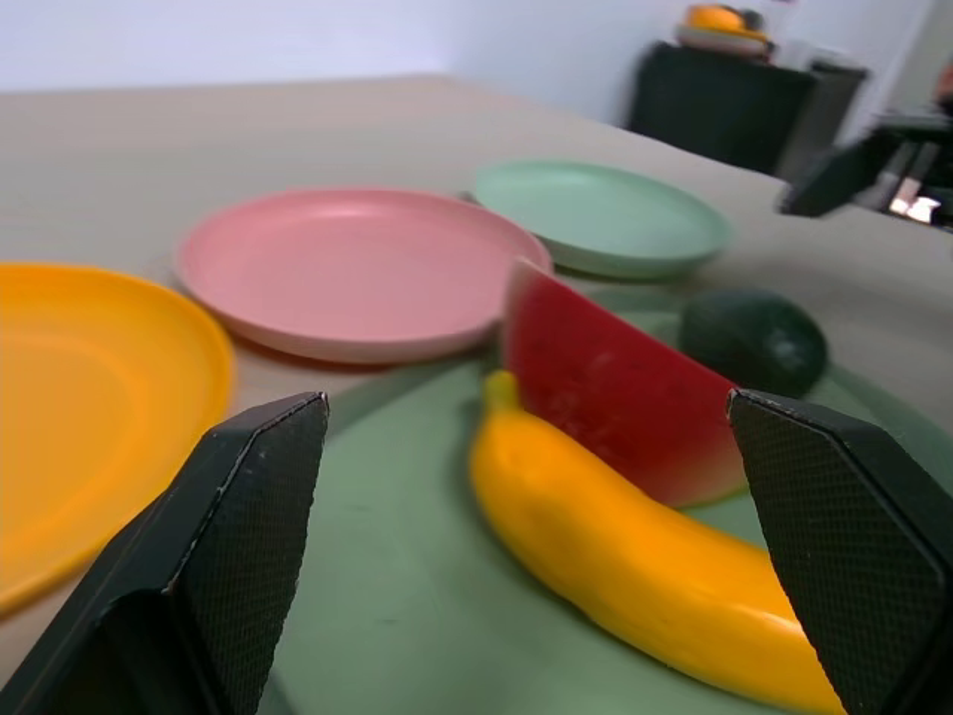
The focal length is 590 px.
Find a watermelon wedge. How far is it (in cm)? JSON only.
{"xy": [584, 358], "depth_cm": 21.6}
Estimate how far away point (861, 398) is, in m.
0.29
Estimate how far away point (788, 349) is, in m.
0.24
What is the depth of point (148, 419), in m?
0.22
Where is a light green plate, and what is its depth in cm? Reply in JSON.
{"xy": [414, 618], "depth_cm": 16.6}
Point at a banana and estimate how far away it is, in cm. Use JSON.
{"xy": [690, 595], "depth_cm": 15.3}
